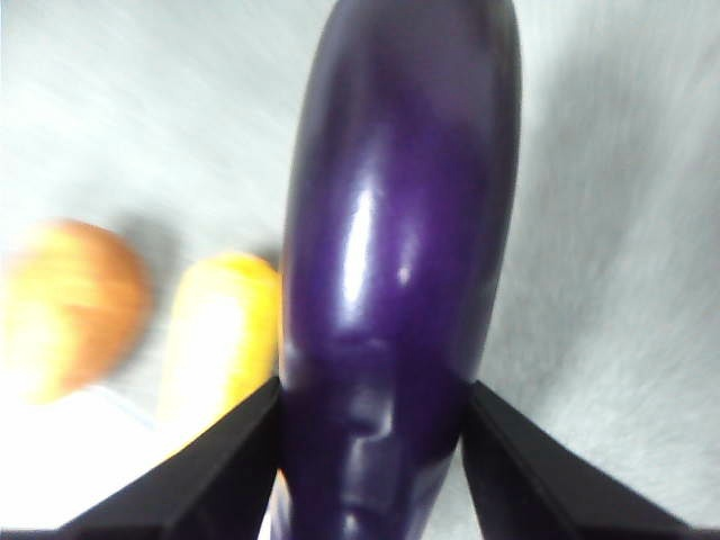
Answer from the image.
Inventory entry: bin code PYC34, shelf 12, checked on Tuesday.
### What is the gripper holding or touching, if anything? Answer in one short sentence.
The gripper is holding a purple eggplant.

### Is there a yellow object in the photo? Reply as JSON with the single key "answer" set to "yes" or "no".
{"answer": "yes"}

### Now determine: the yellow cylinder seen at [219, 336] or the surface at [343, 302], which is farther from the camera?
the yellow cylinder seen at [219, 336]

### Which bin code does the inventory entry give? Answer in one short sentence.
The bin code is PYC34.

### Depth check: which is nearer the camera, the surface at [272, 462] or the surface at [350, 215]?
the surface at [350, 215]

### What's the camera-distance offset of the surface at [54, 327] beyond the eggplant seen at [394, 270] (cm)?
around 15 centimetres

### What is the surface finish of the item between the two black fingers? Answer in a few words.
Smooth and shiny

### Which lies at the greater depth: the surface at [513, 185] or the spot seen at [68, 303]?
the spot seen at [68, 303]

